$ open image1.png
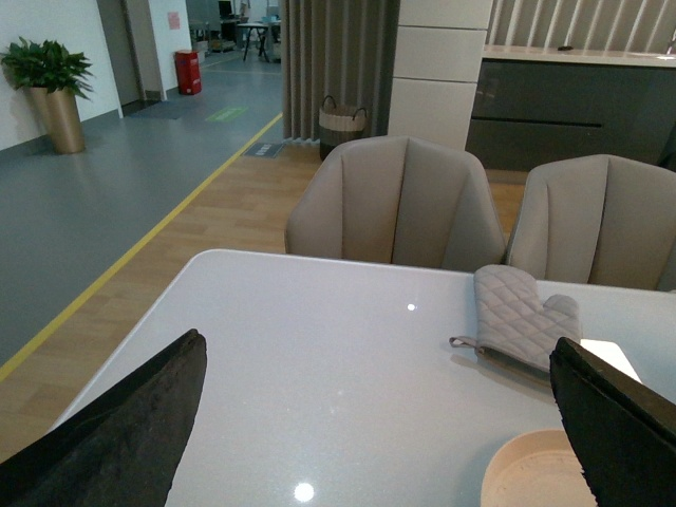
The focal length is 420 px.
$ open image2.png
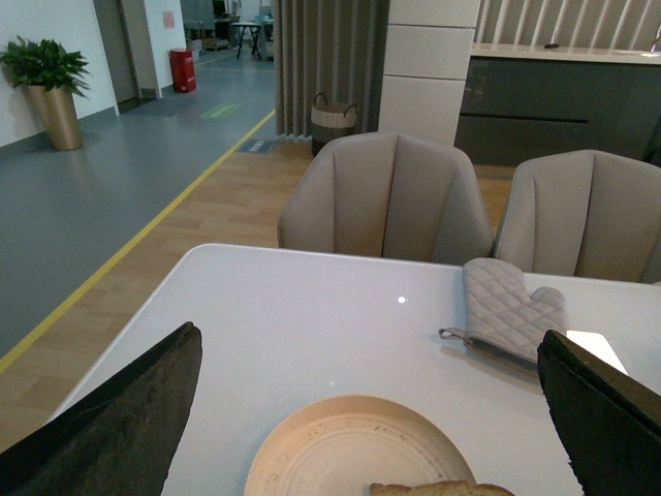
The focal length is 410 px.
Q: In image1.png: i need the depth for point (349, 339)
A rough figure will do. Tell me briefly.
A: Looks like 62 centimetres.
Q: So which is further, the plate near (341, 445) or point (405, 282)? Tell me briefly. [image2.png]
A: My answer is point (405, 282).
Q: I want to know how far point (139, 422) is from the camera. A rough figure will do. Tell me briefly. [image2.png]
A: Roughly 7 centimetres from the viewpoint.
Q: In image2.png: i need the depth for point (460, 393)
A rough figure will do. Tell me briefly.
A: I'd say 52 centimetres.
